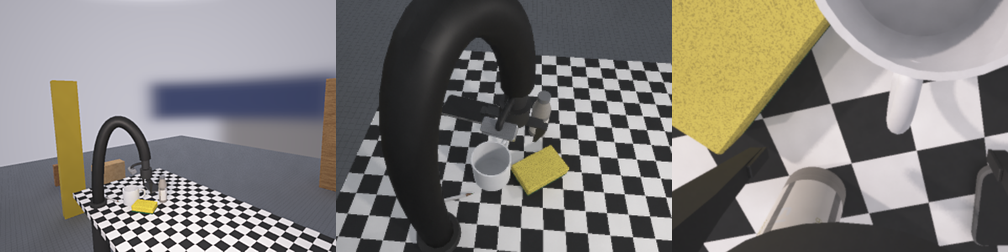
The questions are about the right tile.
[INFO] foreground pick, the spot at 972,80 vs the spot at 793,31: the spot at 793,31
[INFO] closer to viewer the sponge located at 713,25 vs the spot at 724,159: the sponge located at 713,25
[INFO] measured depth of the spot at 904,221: 22.3 cm
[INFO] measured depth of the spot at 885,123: 18.8 cm
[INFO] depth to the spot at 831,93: 18.5 cm
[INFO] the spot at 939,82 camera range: 16.8 cm
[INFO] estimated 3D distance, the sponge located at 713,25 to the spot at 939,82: 12.5 cm
